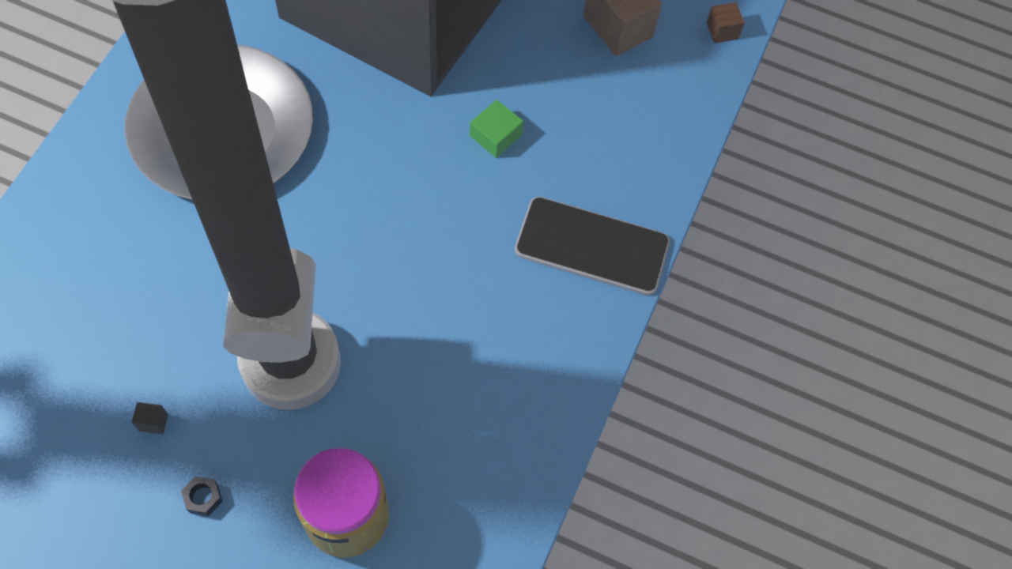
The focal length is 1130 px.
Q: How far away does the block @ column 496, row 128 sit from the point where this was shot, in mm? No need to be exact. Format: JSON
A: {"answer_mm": 1229}
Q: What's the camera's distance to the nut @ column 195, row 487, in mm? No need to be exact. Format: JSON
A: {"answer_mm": 1069}
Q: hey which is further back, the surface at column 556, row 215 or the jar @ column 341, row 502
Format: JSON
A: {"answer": "surface at column 556, row 215"}
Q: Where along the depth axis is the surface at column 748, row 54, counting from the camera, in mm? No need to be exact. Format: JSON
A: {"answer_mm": 1322}
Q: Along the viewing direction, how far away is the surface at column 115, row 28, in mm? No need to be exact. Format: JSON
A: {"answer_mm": 2247}
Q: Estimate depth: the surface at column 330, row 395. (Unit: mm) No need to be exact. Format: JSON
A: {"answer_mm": 1124}
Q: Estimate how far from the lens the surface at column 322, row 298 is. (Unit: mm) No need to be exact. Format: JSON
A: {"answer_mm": 1167}
